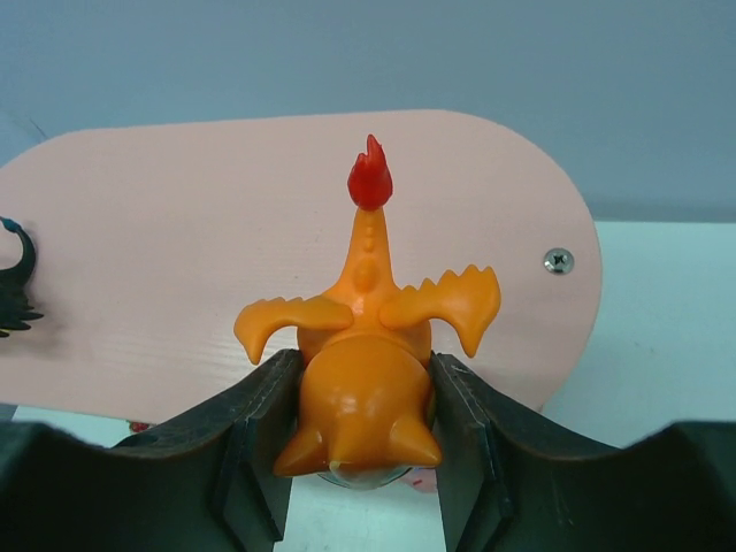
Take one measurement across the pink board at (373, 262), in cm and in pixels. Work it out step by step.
Actual size ≈ 30.7 cm
Endpoints: (35, 276), (600, 254)
Apparent size = √((600 − 35)² + (276 − 254)²) = 565 px
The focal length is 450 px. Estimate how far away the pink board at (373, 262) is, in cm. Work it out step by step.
Depth = focal length × actual size ÷ apparent size = 450 × 30.7 ÷ 565 = 24.5 cm
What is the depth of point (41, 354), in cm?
24.5
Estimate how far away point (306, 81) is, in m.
0.486
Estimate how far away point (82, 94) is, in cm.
58.3
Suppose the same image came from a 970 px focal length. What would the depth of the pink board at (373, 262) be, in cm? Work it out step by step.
Depth = focal length × actual size ÷ apparent size = 970 × 30.7 ÷ 565 = 52.7 cm
